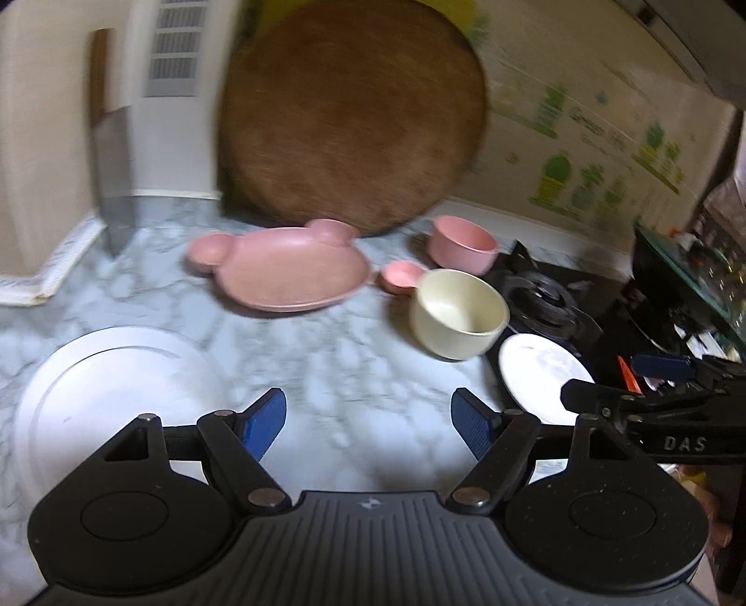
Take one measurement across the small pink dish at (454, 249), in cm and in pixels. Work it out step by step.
True span ≈ 10.5 cm
Edge pixels: (430, 237), (497, 254)
Apparent span = √((497 − 430)² + (254 − 237)²) = 69 px
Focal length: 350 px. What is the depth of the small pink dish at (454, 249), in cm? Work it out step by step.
Depth = focal length × true span / apparent span = 350 × 10.5 / 69 = 53.3 cm
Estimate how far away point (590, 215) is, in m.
0.736
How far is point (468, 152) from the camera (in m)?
0.487
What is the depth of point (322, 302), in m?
0.378
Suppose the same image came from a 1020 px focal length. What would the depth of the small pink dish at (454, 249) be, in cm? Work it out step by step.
Depth = focal length × true span / apparent span = 1020 × 10.5 / 69 = 155.2 cm
